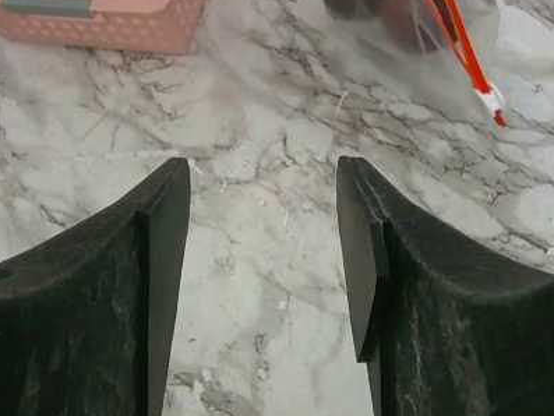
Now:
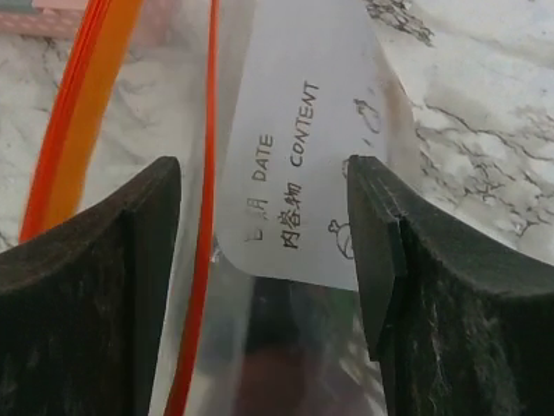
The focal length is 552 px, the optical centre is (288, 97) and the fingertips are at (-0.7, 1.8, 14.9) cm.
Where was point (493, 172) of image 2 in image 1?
[468, 153]
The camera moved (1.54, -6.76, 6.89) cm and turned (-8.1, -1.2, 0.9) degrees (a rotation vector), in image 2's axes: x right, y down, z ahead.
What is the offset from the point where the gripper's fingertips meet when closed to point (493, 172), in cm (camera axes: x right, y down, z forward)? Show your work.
Match in image 1: (468, 153)
Lens distortion: small
Corrected for the turn = (468, 153) rotated by (8.1, 1.2, -0.9) degrees = (480, 72)
Shift in y = 72 - 172 = -100 px
Pixels from centre = 72 - 97 = -25 px
Depth = (focal length * move down - pixels from centre * move ahead) / shift = (552 * (-6.76) - (-25) * 6.89) / (-100) = (-3731.52 - (-172.25)) / (-100) = -3559.27 / (-100) = 35.6 cm
Right of the camera = (x - centre x) * depth / focal length = (493 - 288) * 35.6 / 552 = 13.2 cm
Down from the camera = (y - centre y) * depth / focal length = (172 - 97) * 35.6 / 552 = 4.8 cm
From the fingertips = (right, down, depth) - fingertips = (13.2, 4.8, 35.6) - (-0.7, 1.8, 14.9) = (13.9, 3.0, 20.7) cm
Between the fingers? no
